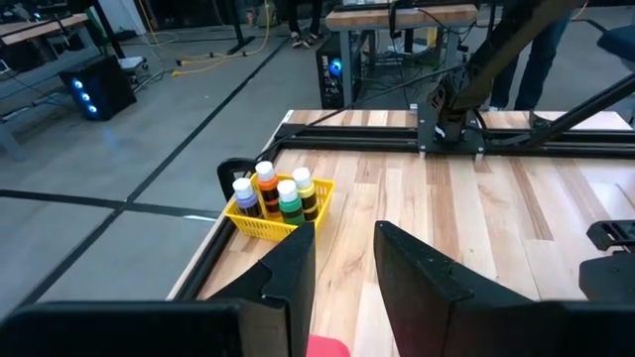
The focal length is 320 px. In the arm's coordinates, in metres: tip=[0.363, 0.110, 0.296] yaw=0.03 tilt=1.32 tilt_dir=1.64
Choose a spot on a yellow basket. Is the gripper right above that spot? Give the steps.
Yellow basket: pixel (272, 229)
Spot straight below the gripper: below the image
Offset right in the image ≈ -0.119 m
Offset up in the image ≈ 0.284 m
Image right, in the arm's axes = (cos(yaw), sin(yaw)) = (cos(0.03), sin(0.03)) = (1.000, 0.030)
Image up, in the arm's axes = (-sin(yaw), cos(yaw)) = (-0.030, 1.000)
Move = offset right * image right + offset up * image up = -0.119 * (1.000, 0.030) + 0.284 * (-0.030, 1.000) = (-0.128, 0.280) m
Target = tip + move = (0.363, 0.110) + (-0.128, 0.280) = (0.235, 0.390) m
Distance to move = sqrt((-0.128)^2 + 0.280^2) = 0.308 m
Lined up (within 0.02 m)? 0.308 >= 0.02, so no
